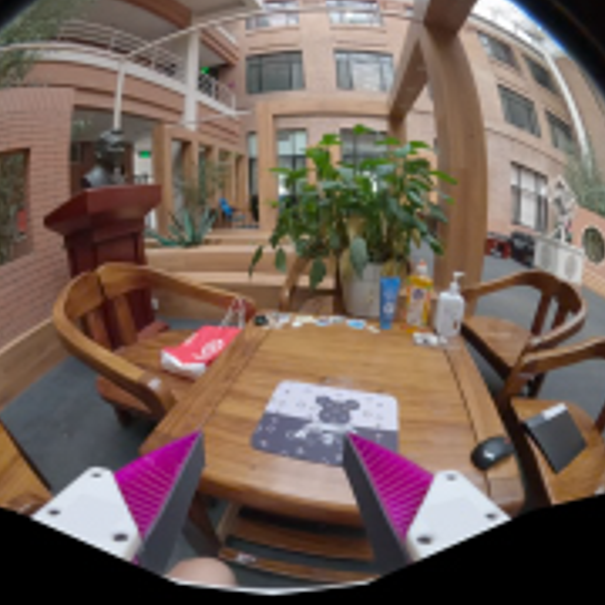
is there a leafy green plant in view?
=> yes, there's a big leafy plant in a pot behind the table.
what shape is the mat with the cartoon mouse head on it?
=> a rectangle with rounded corners
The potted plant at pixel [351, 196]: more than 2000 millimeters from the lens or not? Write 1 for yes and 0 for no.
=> 0
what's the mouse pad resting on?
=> it's resting on a brown wooden table.
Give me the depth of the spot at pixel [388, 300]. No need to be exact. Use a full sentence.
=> In camera coordinates, the spot at pixel [388, 300] has a depth of 874 millimeters.
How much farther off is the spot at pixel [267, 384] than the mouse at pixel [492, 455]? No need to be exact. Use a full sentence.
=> Depth-wise, the spot at pixel [267, 384] exceeds the mouse at pixel [492, 455] by 244 millimeters.
